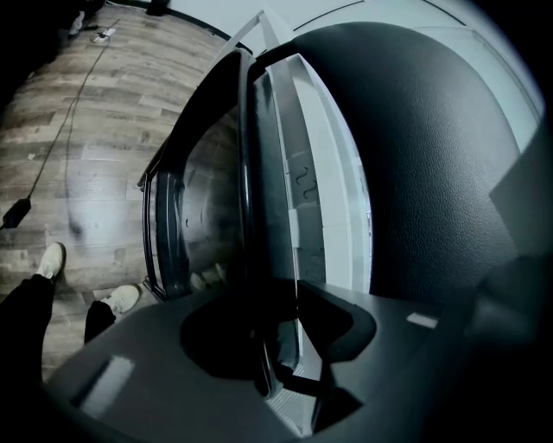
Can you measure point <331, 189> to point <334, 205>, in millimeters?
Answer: About 15 mm.
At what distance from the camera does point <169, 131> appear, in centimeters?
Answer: About 55.4 cm.
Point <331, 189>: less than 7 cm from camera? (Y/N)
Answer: N.
